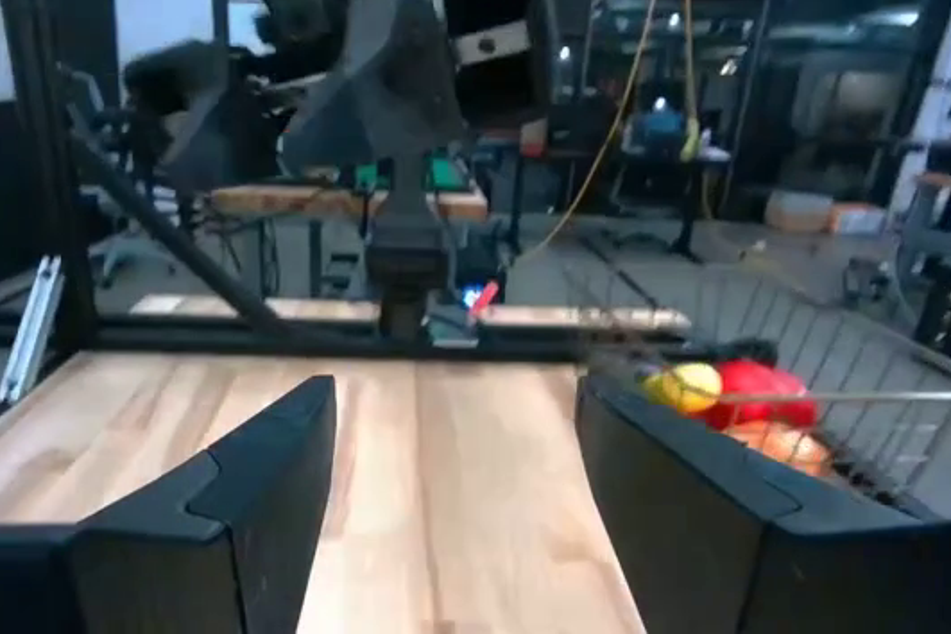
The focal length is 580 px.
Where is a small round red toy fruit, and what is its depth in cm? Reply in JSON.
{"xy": [751, 376], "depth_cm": 49.6}
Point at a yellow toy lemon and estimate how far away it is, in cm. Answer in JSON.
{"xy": [683, 385], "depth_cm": 46.5}
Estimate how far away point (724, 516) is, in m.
0.065
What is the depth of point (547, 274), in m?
4.052
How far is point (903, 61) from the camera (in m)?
4.290
